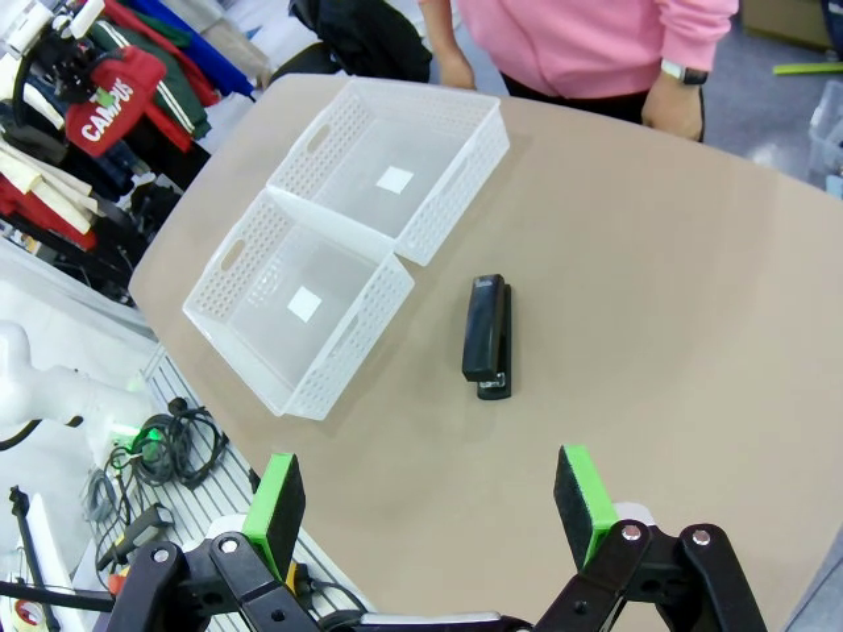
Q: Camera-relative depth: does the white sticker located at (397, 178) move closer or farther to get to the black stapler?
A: closer
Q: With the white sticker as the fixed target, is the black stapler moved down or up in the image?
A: up
